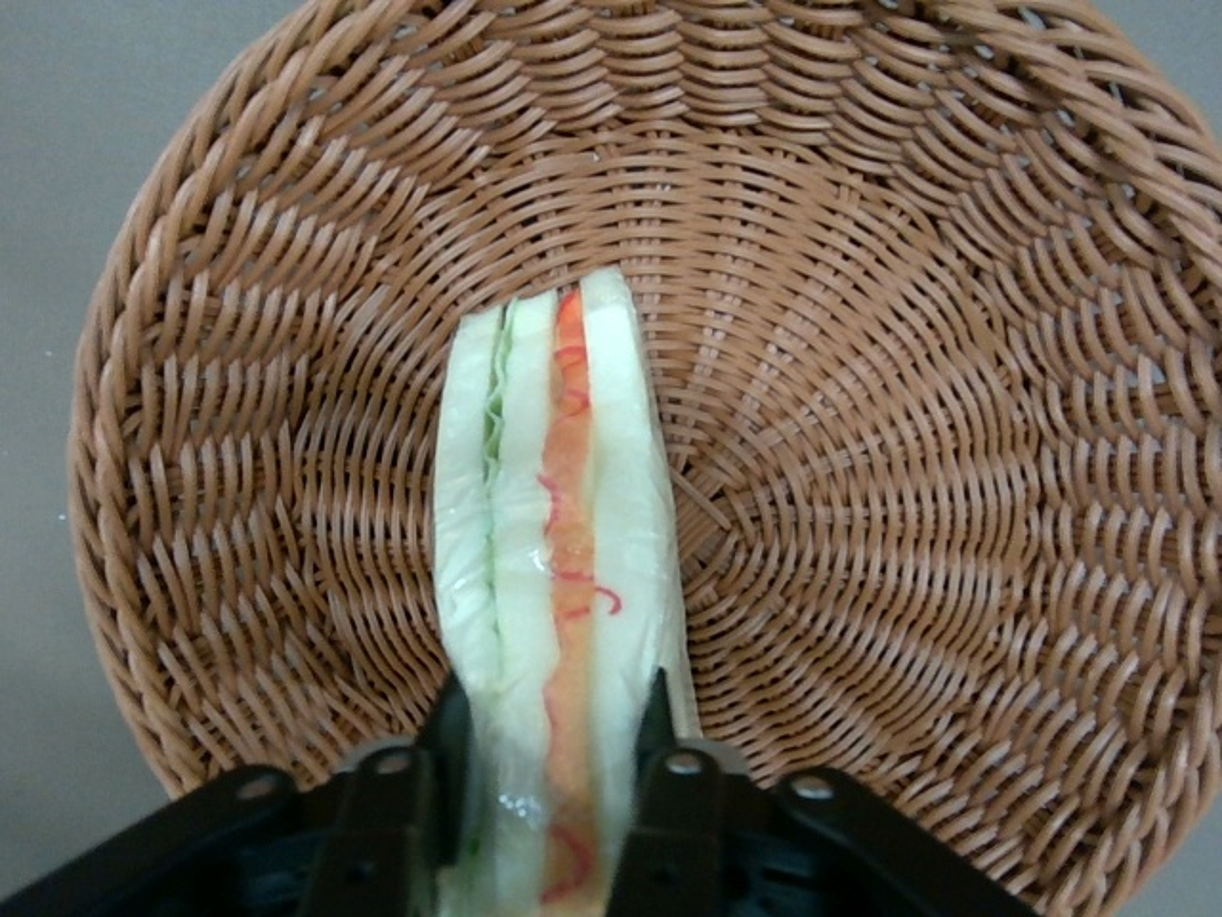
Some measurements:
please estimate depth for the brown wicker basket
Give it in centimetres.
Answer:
20.1 centimetres from the camera.
